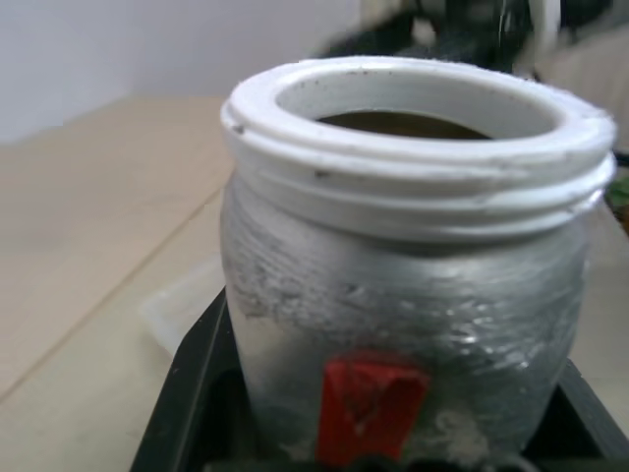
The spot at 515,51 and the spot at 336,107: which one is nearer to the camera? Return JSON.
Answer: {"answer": "spot at 336,107"}
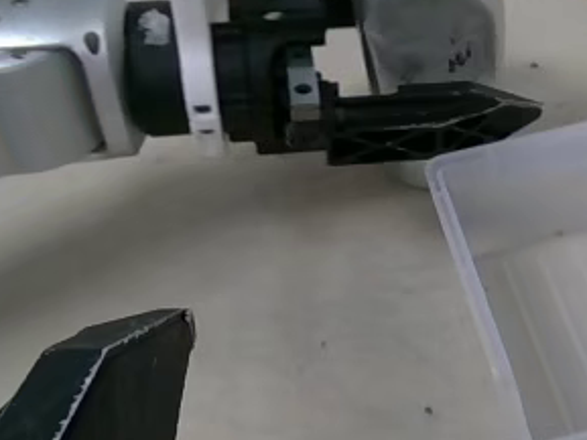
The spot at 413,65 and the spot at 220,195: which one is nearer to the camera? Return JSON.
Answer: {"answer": "spot at 413,65"}
